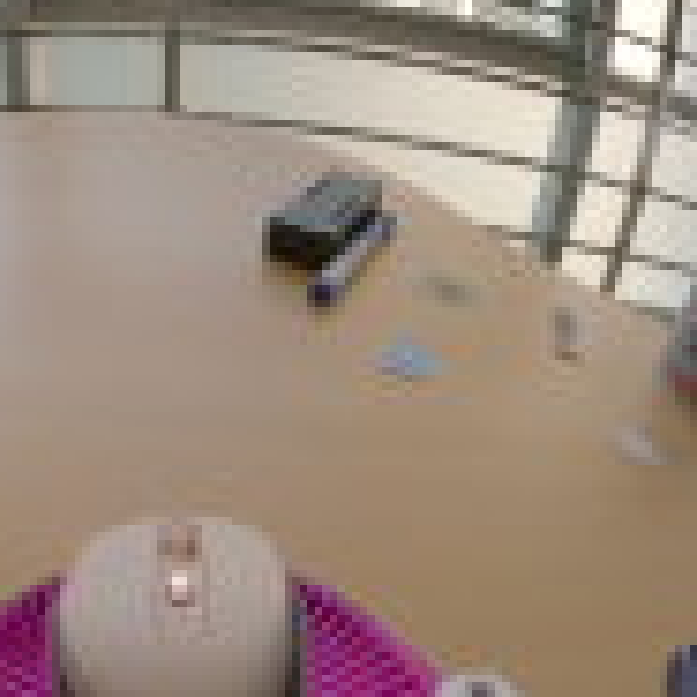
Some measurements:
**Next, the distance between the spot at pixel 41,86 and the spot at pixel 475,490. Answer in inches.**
66.3 in

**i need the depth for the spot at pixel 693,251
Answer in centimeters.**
184.4 cm

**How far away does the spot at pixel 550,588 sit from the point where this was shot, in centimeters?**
26.6 cm

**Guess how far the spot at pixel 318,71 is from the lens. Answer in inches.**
60.1 in

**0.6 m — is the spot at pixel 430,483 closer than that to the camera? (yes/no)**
yes

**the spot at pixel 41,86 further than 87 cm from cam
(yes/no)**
yes

